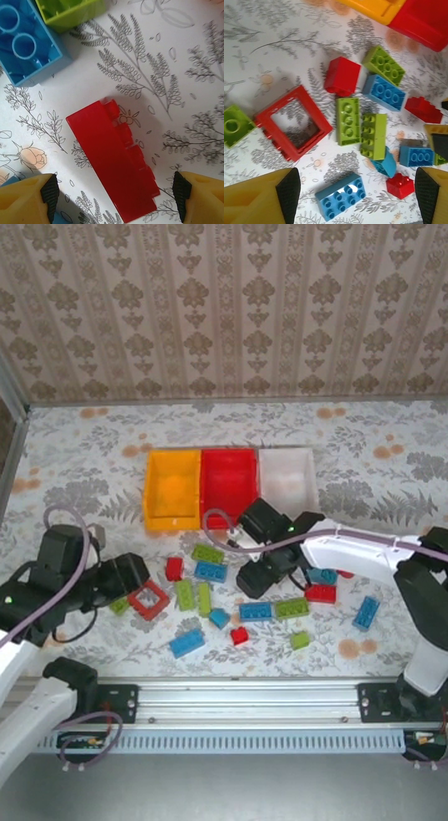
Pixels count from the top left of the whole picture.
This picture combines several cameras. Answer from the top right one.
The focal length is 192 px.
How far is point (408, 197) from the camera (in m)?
0.338
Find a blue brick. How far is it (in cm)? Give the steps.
Location: (341, 195)
Edges: (319, 208), (363, 184)
Size in the image = √((363 - 319)² + (208 - 184)²) = 50 px
Actual size ≈ 6.4 cm
Depth = focal length × actual size / size in the image = 192 × 6.4 / 50 = 24.6 cm
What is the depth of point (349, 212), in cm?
27.7
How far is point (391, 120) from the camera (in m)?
0.315
